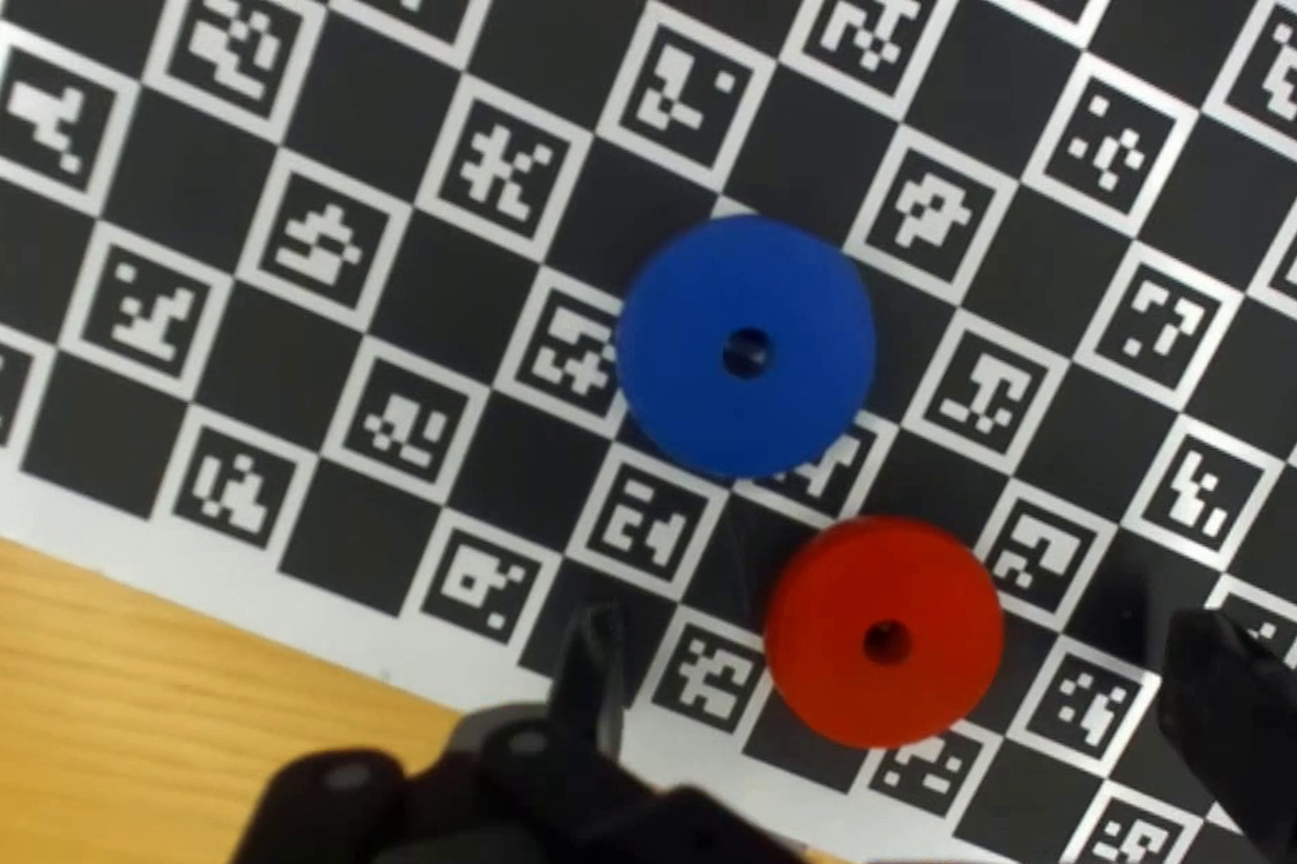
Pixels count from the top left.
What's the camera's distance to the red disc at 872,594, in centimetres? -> 15.3
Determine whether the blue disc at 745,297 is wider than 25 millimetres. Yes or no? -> yes
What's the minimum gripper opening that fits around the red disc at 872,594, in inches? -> 1.4
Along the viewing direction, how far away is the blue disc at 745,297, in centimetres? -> 14.3
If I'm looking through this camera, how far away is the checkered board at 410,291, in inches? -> 5.9
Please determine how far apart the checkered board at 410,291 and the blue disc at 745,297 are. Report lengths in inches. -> 2.0
